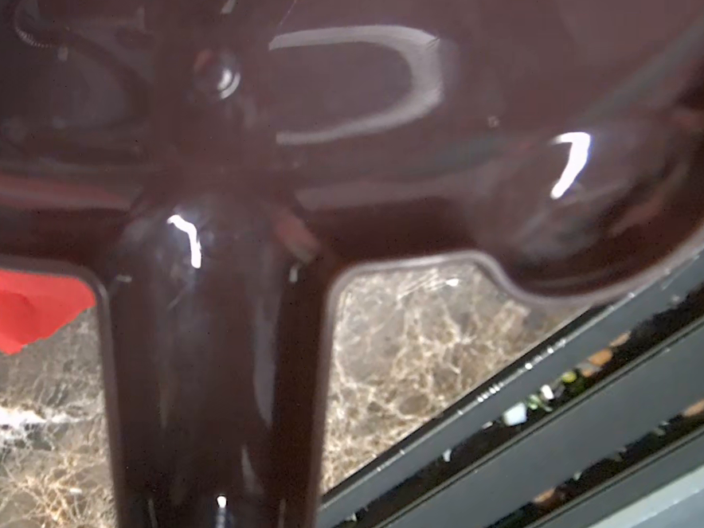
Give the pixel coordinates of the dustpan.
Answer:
[213, 58]

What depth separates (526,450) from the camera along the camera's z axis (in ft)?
0.539

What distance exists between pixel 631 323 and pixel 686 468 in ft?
0.161

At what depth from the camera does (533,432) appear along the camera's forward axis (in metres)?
0.162

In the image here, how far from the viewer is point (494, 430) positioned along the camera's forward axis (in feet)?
0.544

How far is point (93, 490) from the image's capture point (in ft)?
0.488

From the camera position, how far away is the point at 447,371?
0.490ft

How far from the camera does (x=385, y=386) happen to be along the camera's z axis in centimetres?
14.9

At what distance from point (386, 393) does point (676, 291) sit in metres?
0.071

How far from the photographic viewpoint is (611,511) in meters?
0.177

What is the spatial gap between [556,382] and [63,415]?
0.135 metres

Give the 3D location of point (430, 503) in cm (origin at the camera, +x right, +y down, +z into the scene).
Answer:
(2.1, 6.6, 16.8)

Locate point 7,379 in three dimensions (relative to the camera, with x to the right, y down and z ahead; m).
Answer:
(-0.094, 0.030, 0.129)

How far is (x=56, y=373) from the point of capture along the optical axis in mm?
131
